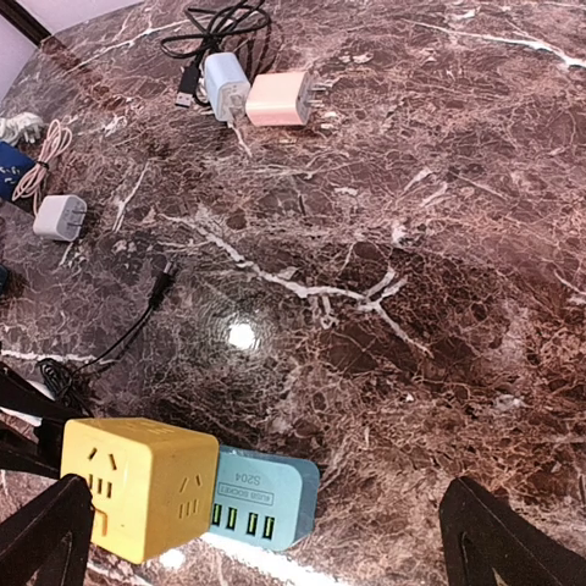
**Is the white plug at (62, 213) a place that the yellow cube socket reaches by moving closer to the camera or farther from the camera?**
farther

**The white plug stays where it is. Does the yellow cube socket need to move up or down in the image to get there?**
up

**Does the white plug need to move down or up in the image so that it reaches the blue power strip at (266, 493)?**
down

**The yellow cube socket stays put; if you carried the blue power strip there, would you move it right or left across the image?**
left

**to bring the blue power strip to the white plug, closer to camera or farther from camera?**
farther

**which way do i move the gripper sideways to line up with the white plug?**
left

